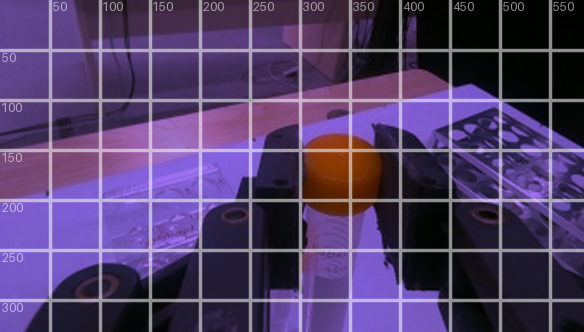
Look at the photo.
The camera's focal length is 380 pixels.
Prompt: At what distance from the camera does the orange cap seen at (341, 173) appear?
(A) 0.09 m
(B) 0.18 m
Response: A

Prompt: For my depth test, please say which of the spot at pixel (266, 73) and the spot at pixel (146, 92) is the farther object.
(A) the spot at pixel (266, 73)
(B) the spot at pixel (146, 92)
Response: A

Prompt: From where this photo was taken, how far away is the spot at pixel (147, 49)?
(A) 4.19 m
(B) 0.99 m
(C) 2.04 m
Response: C

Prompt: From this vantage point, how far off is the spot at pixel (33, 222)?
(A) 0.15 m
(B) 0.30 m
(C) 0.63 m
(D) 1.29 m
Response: B

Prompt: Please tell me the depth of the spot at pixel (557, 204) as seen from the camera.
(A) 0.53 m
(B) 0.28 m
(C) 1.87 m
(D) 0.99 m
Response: B

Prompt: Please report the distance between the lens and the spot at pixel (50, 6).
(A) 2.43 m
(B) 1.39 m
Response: A

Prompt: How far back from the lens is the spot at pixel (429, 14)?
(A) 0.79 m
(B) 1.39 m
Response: B

